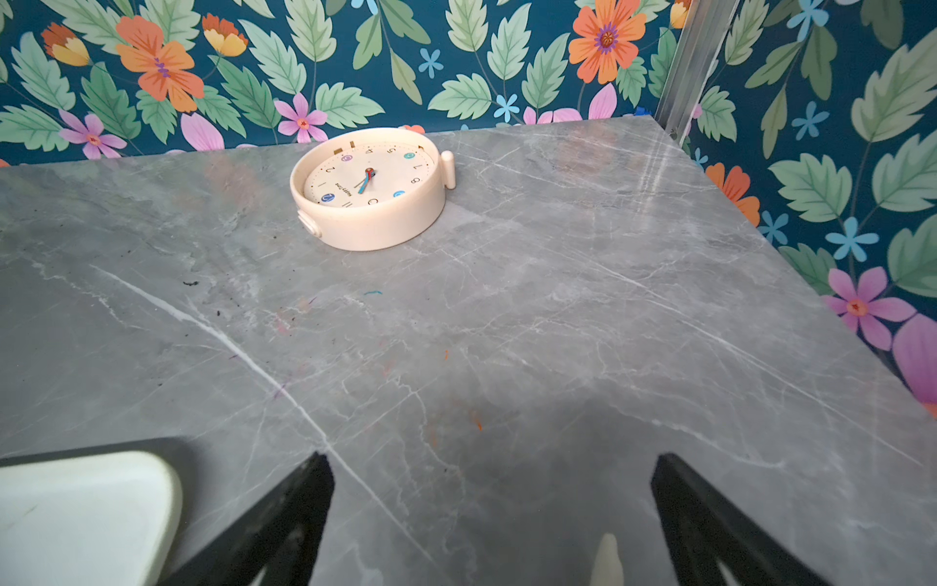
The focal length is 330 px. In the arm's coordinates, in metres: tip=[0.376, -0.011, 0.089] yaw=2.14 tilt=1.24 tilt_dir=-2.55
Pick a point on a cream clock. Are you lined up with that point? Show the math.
Cream clock: pixel (370, 187)
Spot straight below the gripper: (494, 526)
Offset right in the picture ≈ -0.099 m
Offset up in the picture ≈ 0.214 m
Picture right, in the arm's axes = (cos(yaw), sin(yaw)) = (cos(2.14), sin(2.14)) = (-0.539, 0.842)
Picture up, in the arm's axes = (-sin(yaw), cos(yaw)) = (-0.842, -0.539)
Move = offset right · picture right + offset up · picture up = -0.099 · (-0.539, 0.842) + 0.214 · (-0.842, -0.539) = (-0.127, -0.199) m
Goal = tip + move = (0.376, -0.011) + (-0.127, -0.199) = (0.249, -0.210) m
Length of the move = √((-0.127)² + (-0.199)²) = 0.236 m
Lined up (within 0.02 m)? 0.236 ≥ 0.02, so no
